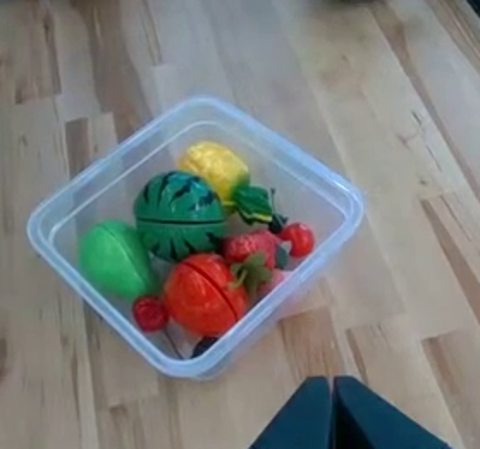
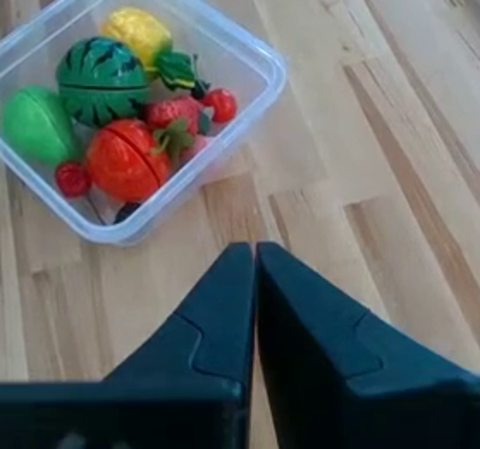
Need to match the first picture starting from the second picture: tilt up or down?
up
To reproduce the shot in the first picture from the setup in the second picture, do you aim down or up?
up
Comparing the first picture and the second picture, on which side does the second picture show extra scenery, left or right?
right
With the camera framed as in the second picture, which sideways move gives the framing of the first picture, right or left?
left
